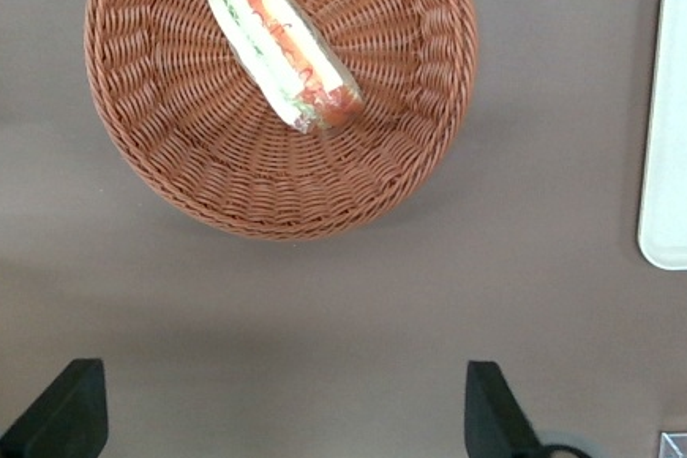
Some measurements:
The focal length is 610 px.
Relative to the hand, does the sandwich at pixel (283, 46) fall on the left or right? Left, I think.
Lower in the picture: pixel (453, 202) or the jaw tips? The jaw tips are lower in the picture.
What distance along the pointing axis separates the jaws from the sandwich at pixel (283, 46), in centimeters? That'd be 26.8 cm.
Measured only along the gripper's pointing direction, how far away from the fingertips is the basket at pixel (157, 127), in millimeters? Roughly 350 mm.
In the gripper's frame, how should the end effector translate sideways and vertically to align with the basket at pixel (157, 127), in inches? It's 5.2 in left and 1.3 in up in the gripper's frame.
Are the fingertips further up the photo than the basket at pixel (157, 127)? No.
